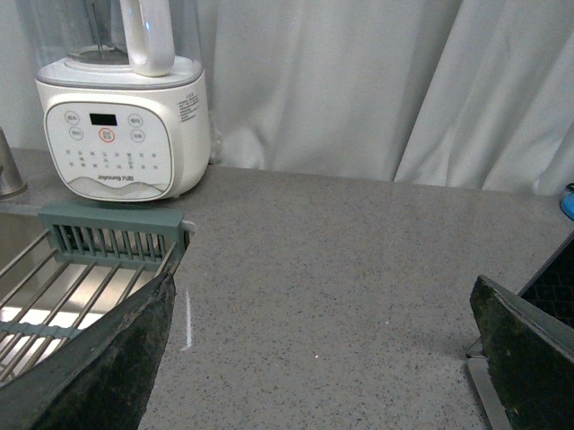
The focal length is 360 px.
Prompt: What's the camera depth reading for the white curtain near (359, 80)? Roughly is fine.
Response: Somewhere near 22 inches.

Prompt: What's the camera depth reading for the surface at (260, 212)? Roughly is fine.
Response: Somewhere near 21 inches.

Prompt: What's the camera depth reading for the surface at (520, 18)? Roughly is fine.
Response: Somewhere near 20 inches.

Prompt: What's the camera depth reading for the surface at (259, 267)? Roughly is fine.
Response: Somewhere near 17 inches.

Prompt: What's the camera depth reading for the surface at (381, 143)? Roughly is fine.
Response: Somewhere near 24 inches.

Prompt: What's the camera depth reading for the surface at (444, 175)? Roughly is fine.
Response: Somewhere near 26 inches.

Prompt: is the surface at (157, 285) further away than 6.4 inches from cam
Yes or no?
Response: No.

